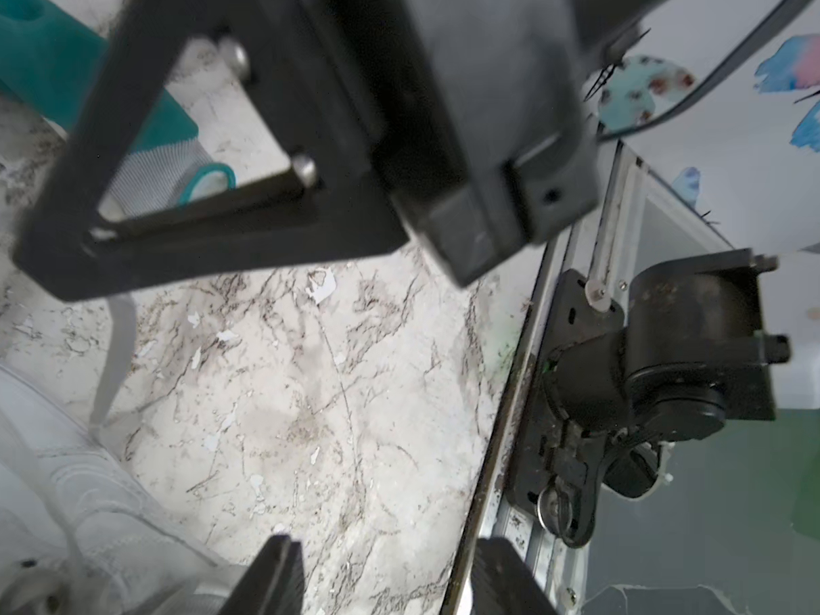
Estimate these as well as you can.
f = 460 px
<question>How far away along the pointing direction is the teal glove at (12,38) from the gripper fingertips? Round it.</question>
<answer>Around 20 centimetres forward.</answer>
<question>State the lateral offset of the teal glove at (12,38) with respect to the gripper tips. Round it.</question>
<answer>19 centimetres to the left, more or less.</answer>
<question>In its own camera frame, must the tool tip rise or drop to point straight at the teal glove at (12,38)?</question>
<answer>Up, in the camera frame.</answer>
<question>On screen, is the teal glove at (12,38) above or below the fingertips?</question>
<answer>In the camera image, the teal glove at (12,38) is above the fingertips.</answer>
